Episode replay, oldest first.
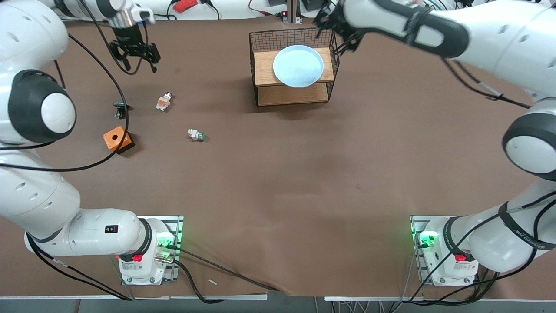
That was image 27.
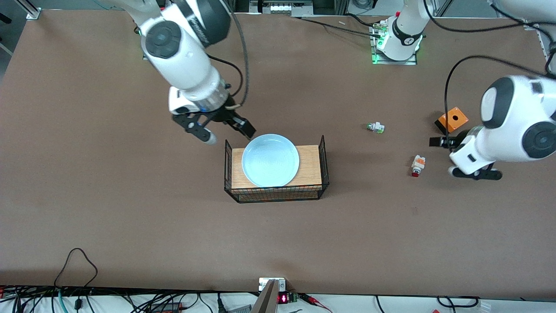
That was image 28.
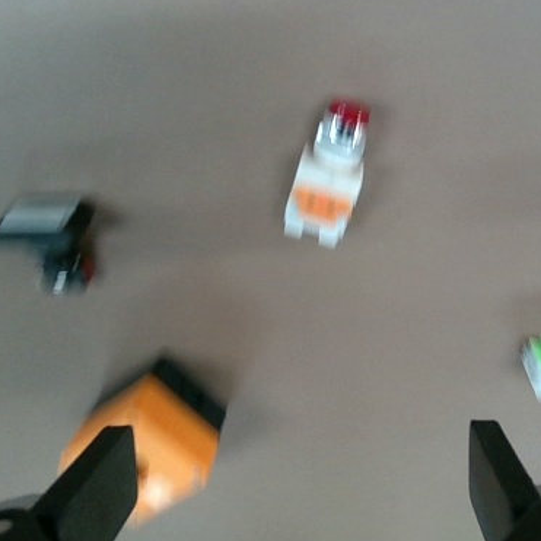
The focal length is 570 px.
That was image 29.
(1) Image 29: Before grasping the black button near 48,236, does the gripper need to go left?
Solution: Yep.
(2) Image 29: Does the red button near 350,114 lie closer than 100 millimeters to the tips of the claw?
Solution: Nope.
